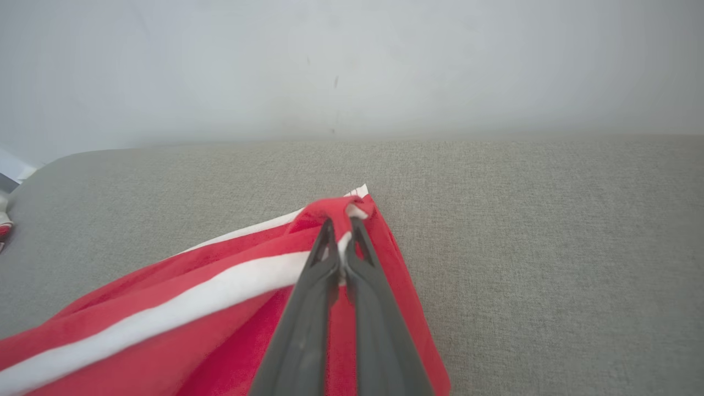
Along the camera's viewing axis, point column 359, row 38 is 342 mm out.
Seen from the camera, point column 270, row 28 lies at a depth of 353 mm.
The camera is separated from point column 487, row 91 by 358 mm.
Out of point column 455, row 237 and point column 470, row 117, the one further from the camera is point column 470, row 117.
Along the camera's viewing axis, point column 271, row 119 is 471 mm out.
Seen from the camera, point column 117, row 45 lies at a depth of 413 mm.
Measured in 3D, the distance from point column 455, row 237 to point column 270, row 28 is 359 mm.
